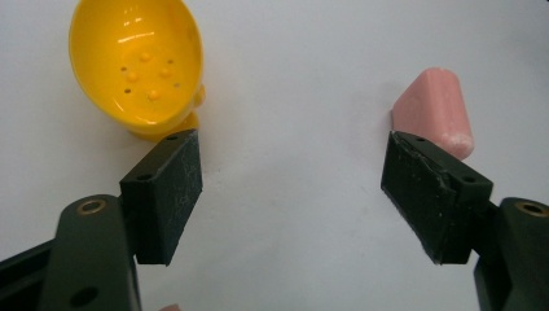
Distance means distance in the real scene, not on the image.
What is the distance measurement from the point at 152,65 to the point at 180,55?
0.071ft

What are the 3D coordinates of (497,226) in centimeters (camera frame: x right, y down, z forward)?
(5.4, 1.7, 6.7)

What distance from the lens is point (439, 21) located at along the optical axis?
1.152 feet

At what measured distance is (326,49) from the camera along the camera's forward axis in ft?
0.93

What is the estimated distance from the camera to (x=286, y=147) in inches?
8.43

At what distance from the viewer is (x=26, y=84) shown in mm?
198

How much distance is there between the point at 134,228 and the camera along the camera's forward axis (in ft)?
0.25

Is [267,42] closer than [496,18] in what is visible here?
Yes

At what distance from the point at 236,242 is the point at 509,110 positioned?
0.31 metres

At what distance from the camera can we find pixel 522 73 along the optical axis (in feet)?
1.08

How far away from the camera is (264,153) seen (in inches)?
8.18

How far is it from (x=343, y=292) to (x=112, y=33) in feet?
0.74

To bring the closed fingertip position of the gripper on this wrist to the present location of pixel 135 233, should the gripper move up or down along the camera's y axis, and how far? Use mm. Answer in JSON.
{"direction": "down", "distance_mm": 26}

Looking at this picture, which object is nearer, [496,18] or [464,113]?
[464,113]

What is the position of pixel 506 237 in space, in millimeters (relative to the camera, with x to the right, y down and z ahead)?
(52, 18, 62)

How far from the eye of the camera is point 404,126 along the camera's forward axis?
220mm

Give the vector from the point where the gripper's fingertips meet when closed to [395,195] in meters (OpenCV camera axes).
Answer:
(0.039, 0.019, -0.007)

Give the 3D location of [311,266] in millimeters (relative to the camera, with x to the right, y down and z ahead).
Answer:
(23, 68, 173)

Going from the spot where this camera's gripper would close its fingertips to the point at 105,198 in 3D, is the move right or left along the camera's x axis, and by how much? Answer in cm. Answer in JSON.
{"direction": "left", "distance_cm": 5.0}

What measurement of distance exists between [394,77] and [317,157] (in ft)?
0.45

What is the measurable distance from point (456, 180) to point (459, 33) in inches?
14.30

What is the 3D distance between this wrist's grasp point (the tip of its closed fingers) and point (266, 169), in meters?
0.10

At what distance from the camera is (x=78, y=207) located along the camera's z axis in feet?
0.23

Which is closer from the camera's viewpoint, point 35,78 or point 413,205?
point 413,205

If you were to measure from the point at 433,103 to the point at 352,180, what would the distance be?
7.8 centimetres

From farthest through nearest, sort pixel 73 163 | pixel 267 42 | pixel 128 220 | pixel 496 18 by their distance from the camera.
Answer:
pixel 496 18
pixel 267 42
pixel 73 163
pixel 128 220

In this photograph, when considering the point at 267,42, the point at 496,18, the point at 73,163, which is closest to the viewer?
the point at 73,163
